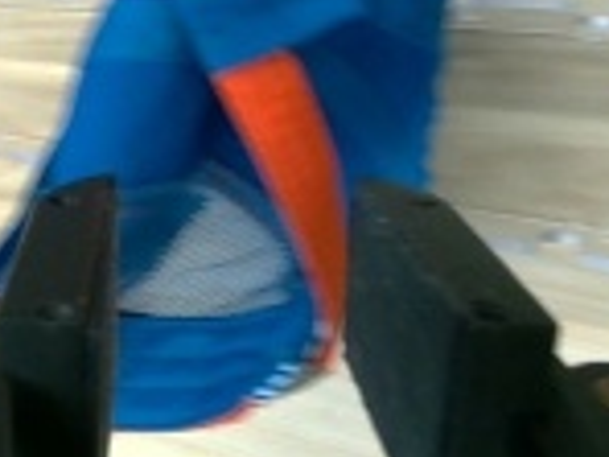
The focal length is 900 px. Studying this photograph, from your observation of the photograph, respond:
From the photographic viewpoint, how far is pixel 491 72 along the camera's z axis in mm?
310

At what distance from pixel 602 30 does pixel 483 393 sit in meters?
0.24

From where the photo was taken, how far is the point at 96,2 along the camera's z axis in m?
0.37

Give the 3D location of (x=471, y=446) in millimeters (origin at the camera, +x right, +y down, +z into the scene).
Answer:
(13, 18, 78)

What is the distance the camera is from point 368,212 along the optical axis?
0.10 m

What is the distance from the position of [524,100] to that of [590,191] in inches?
1.40

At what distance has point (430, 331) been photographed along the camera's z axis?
0.08 metres

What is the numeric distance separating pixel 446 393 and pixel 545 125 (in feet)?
0.79

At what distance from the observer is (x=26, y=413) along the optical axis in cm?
7.5

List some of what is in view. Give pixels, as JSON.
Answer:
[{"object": "fabric", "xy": [232, 10]}]

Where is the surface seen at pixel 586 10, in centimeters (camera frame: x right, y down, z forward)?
(8.7, -6.9, 29.7)

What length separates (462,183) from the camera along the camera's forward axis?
31.7 cm

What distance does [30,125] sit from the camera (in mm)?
389

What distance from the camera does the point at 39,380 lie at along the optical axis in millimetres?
74

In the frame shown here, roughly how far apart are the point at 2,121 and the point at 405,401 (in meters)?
0.35

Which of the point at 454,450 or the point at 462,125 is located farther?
the point at 462,125
